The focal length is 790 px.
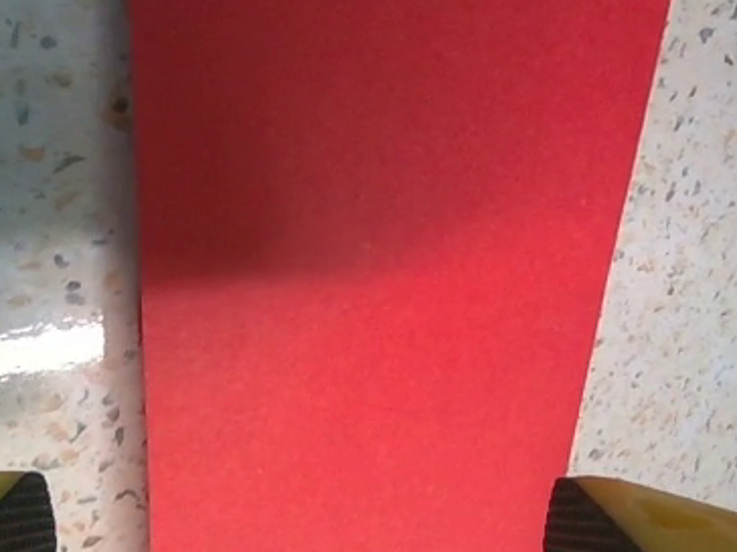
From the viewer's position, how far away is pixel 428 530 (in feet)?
0.56

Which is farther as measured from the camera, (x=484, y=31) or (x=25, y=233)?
(x=484, y=31)

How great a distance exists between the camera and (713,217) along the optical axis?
0.19 metres

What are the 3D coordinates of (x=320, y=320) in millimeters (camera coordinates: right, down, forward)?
(-8, 7, 128)

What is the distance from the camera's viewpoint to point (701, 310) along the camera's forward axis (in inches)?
8.20

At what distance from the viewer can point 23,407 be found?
0.341 feet

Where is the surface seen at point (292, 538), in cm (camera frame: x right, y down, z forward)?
(-1.4, 4.7, 14.3)

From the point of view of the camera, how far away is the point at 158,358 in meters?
0.11

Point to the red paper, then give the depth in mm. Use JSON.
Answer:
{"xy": [389, 144], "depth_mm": 122}

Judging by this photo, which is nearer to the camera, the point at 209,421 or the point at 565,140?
the point at 209,421

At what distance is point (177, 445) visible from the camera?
121 millimetres

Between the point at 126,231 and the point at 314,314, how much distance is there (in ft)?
0.12

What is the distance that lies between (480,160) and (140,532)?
3.27 inches

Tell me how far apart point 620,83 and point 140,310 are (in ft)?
0.33

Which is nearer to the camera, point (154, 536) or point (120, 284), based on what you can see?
point (120, 284)

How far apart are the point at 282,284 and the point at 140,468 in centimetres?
3.6

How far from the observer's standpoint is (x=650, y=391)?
209 mm

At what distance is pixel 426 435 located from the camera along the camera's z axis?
0.16m
